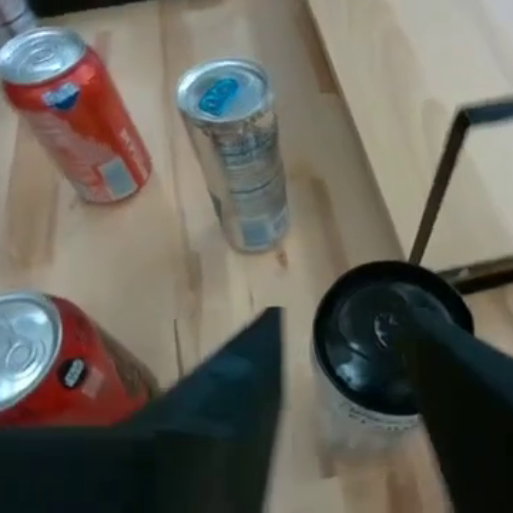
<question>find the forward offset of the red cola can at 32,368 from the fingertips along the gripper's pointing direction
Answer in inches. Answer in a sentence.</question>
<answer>The approach-axis offset between the TCP and the red cola can at 32,368 is 2.5 in.</answer>
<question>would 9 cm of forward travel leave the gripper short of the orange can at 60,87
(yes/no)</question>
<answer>yes</answer>
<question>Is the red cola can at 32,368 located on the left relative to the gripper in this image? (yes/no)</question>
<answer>yes</answer>
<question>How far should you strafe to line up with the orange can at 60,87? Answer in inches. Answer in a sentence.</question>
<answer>Lining my fingers up with the orange can at 60,87 takes a sideways move of 6.5 in left.</answer>
